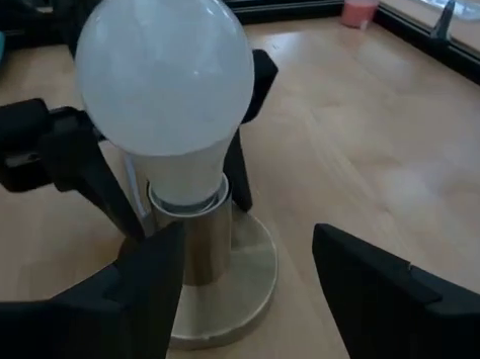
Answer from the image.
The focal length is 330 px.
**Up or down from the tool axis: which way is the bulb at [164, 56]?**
The gripper should go up.

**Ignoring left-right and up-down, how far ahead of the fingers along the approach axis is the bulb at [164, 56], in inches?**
0.3 in from the fingertips.

